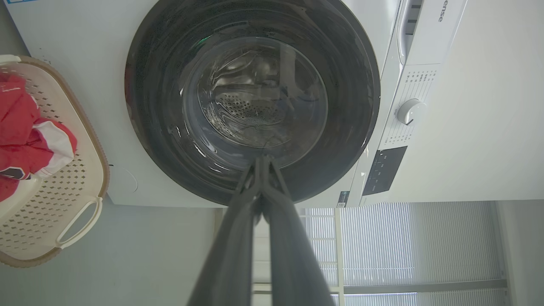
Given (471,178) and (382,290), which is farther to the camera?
(382,290)

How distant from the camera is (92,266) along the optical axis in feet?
1.882

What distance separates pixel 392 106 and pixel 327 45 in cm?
20.8

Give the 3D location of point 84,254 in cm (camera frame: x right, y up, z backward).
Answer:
(-51.1, -29.4, -55.1)

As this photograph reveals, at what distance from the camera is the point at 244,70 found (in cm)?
43.6

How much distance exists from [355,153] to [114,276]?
83.4 cm

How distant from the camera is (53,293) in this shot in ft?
1.500

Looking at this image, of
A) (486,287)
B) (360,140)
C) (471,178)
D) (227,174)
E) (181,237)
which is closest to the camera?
(360,140)

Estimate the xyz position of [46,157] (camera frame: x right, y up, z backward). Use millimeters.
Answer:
(-431, -19, -383)

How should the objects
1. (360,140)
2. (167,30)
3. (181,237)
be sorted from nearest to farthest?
(167,30)
(360,140)
(181,237)

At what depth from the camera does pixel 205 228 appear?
1.519 metres

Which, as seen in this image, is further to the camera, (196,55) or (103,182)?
(103,182)

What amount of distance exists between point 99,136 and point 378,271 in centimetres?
222.3

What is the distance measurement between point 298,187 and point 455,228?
2.085m

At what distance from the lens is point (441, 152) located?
539 mm

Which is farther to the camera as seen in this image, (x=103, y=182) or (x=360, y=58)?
(x=103, y=182)

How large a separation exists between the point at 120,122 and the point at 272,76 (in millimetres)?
356

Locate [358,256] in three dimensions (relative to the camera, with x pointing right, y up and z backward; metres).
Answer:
(0.803, -0.993, -1.867)

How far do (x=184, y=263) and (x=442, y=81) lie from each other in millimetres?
1400

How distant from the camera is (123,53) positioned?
38.5 centimetres

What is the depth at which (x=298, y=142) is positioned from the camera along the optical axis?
48.8cm

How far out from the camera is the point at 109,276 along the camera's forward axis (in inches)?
25.05

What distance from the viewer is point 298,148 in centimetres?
49.3
